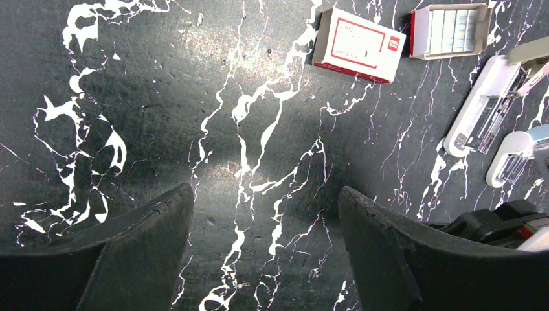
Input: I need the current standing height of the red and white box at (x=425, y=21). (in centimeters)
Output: The red and white box at (x=425, y=21) stands 2.3 cm high.
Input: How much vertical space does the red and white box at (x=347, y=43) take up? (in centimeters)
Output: The red and white box at (x=347, y=43) stands 1.6 cm high.
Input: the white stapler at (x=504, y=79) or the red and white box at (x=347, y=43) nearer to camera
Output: Between the white stapler at (x=504, y=79) and the red and white box at (x=347, y=43), the one that comes first in depth is the red and white box.
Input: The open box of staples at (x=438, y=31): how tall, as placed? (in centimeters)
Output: In this pose, the height of the open box of staples at (x=438, y=31) is 2.3 cm.
